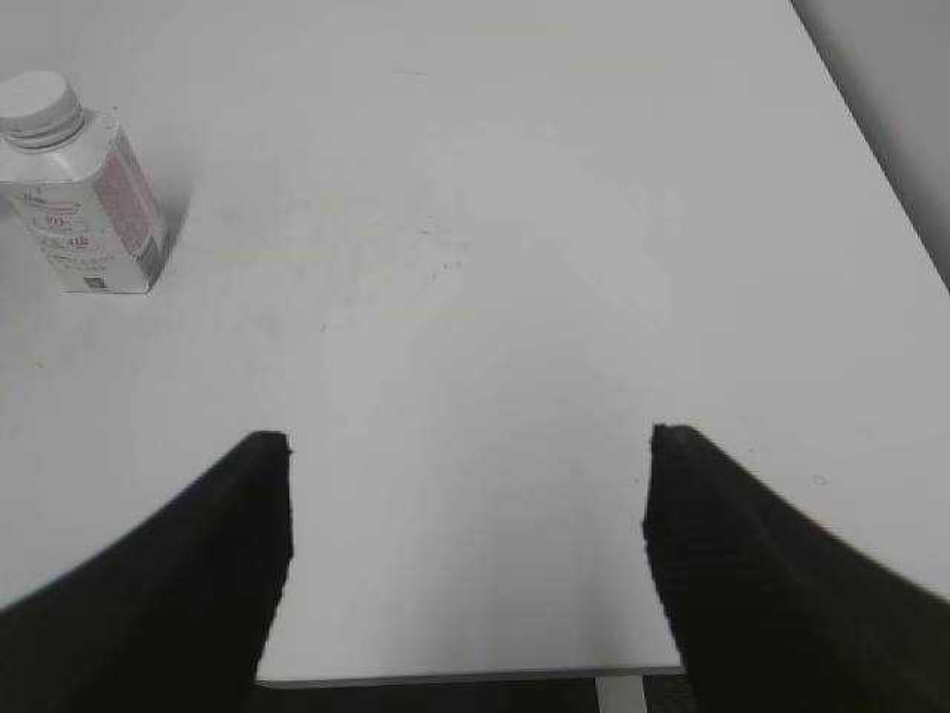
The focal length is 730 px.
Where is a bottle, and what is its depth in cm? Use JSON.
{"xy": [88, 193], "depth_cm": 38.3}
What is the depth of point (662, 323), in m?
0.430
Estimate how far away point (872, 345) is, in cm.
41.9
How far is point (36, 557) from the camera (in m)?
0.347
